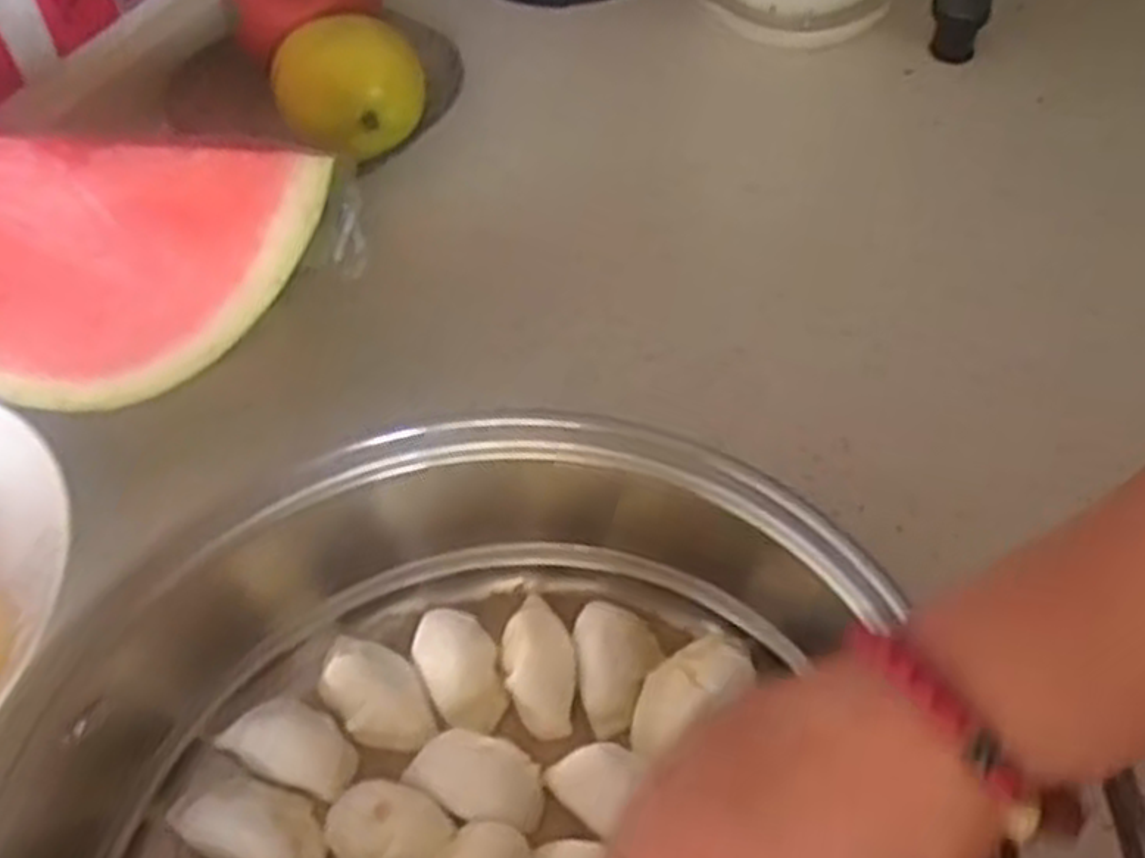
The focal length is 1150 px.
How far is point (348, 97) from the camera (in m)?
0.551
